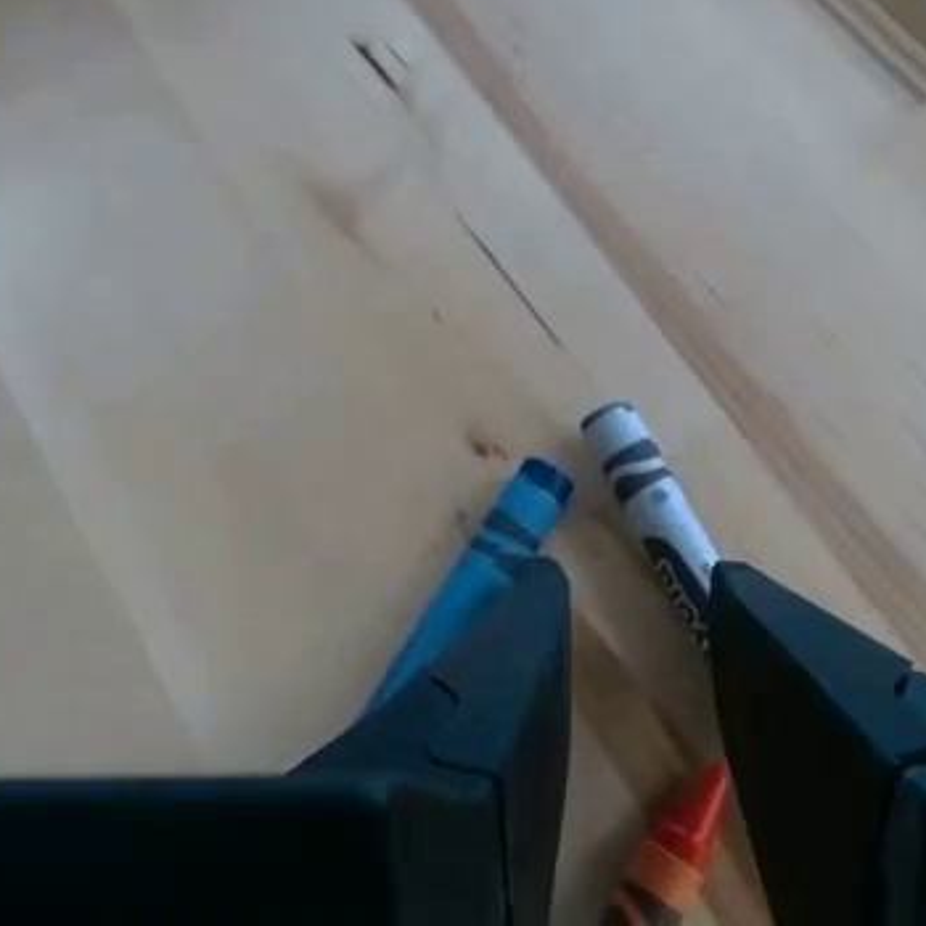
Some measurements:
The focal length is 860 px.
(1) Determine the axial distance between the fingertips and the grey crayon located at x=646, y=504.
Solution: 1.4 centimetres
(2) Determine the axial distance between the fingertips and the blue crayon located at x=490, y=562.
Solution: 0.7 centimetres
(3) Please tell me the depth of the orange crayon located at x=668, y=842 as seen from the camera.
Solution: 10.6 centimetres
